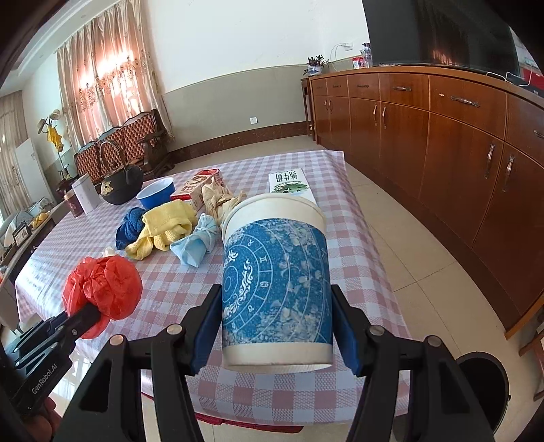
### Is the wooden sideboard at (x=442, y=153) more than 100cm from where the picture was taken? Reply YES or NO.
NO.

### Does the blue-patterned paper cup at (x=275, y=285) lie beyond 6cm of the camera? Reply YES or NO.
YES.

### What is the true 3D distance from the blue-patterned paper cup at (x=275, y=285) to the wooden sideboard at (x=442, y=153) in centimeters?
I get 94.4cm.

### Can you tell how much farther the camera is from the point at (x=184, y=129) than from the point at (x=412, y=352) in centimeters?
Close to 219.7cm.

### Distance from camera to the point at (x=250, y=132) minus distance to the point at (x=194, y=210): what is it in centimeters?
213.5cm.

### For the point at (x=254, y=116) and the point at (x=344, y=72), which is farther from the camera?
That's the point at (x=254, y=116).

